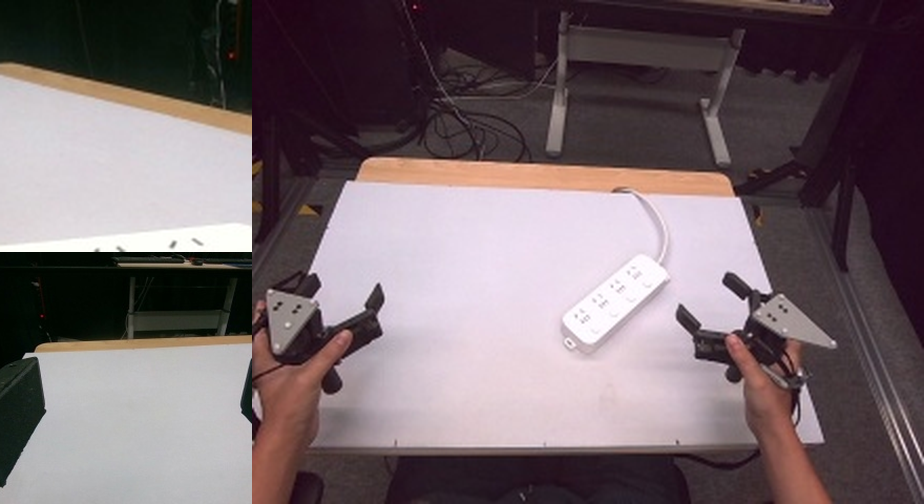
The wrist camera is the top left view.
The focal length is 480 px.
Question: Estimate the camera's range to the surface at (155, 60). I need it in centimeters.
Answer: 176.3 cm.

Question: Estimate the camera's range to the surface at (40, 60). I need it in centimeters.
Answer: 151.0 cm.

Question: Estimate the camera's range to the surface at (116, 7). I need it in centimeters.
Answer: 166.2 cm.

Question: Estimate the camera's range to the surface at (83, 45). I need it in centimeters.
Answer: 167.7 cm.

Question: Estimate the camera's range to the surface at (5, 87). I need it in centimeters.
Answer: 63.3 cm.

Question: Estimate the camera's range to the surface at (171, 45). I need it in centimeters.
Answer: 175.1 cm.

